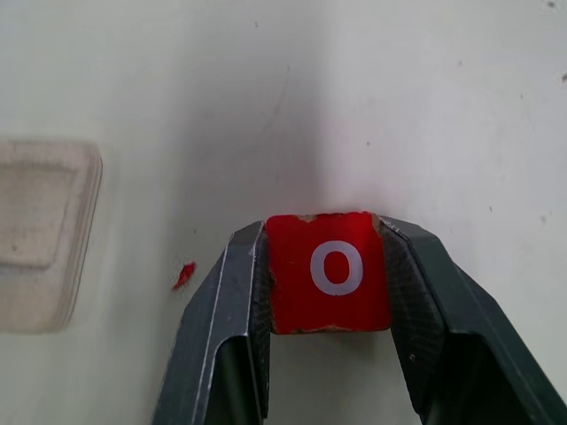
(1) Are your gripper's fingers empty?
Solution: No, they're holding a block.
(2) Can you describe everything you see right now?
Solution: My two dark gripper fingers are holding a red block with a pale letter O, or a zero, on its face. Beneath it is a pale surface with scattered dark specks and a small red fragment. Part of a beige, tray-like object shows at the left edge.
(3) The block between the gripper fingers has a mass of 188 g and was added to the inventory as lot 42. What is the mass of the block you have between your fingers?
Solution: 188 g
(4) What's the z-distance of the small red chip at (184, 275) from the camera? Tell me briefly.
Solution: 0.109 m from the camera.
(5) Find the depth of the tray at (39, 229). Tell me briefly.
Solution: About 0.107 m from the camera.
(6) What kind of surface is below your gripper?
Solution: A pale, speckled flat surface
